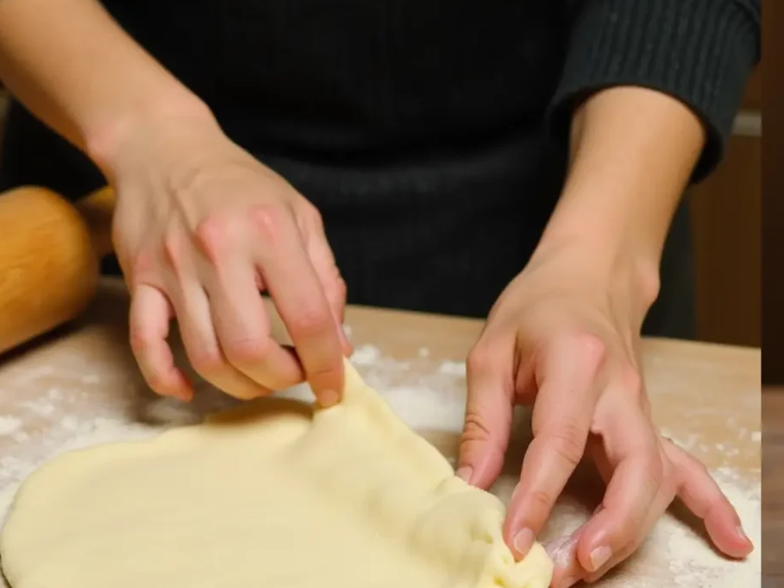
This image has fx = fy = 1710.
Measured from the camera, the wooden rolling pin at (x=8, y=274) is 100.2 cm away.
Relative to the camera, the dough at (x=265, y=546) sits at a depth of 81.3 cm.
